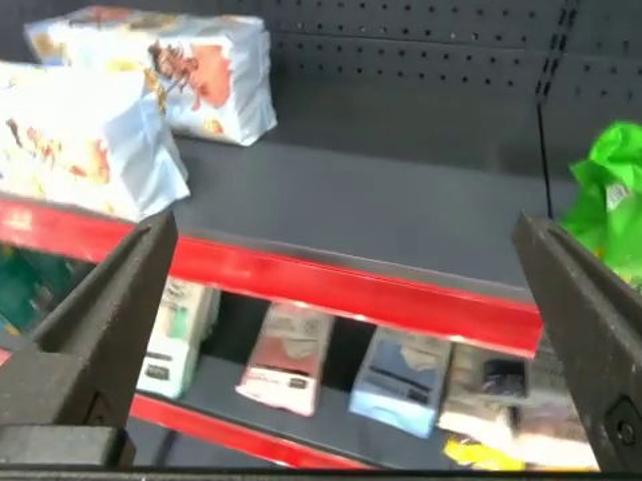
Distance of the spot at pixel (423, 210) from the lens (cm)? approx. 36.3 cm
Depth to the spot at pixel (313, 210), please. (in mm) approx. 368 mm
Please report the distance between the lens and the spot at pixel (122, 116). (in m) approx. 0.305 m
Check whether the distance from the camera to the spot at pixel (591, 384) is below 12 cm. yes
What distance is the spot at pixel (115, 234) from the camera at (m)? approx. 0.379 m
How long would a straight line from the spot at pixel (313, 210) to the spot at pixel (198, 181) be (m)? approx. 0.118 m
